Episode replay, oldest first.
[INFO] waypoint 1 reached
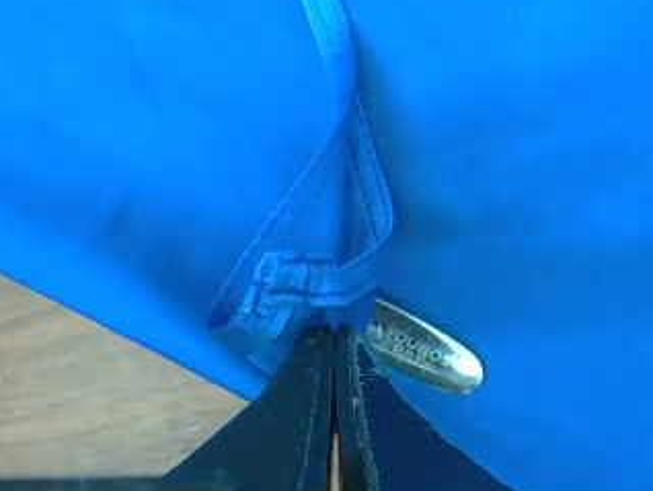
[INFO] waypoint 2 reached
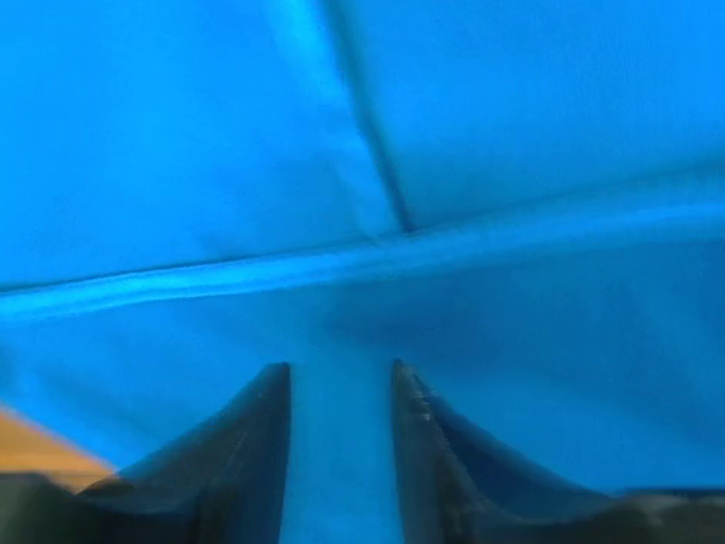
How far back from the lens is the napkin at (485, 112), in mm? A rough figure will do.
131
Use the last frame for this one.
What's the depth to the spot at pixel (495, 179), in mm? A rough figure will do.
137
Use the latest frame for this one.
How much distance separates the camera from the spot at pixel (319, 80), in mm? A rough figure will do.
140
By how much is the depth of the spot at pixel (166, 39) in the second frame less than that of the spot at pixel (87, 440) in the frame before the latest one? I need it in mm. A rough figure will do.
94
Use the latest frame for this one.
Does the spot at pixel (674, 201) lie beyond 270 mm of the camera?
no
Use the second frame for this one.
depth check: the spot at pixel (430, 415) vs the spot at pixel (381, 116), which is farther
spot at pixel (381, 116)
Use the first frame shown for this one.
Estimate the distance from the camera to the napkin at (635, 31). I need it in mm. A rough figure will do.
189
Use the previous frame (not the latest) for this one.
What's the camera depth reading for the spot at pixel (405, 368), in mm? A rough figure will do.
215
